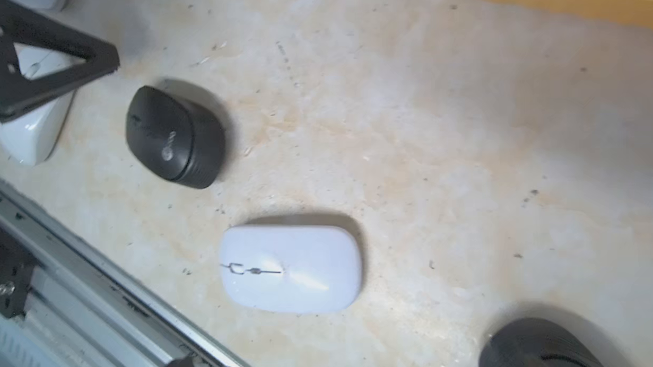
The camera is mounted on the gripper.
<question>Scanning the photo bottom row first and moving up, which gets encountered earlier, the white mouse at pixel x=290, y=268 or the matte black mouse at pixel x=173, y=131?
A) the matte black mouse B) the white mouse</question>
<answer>B</answer>
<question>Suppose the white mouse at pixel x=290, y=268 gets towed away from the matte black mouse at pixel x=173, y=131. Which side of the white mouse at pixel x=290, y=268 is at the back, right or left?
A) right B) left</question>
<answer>B</answer>
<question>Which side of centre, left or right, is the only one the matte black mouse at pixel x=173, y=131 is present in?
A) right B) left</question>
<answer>B</answer>
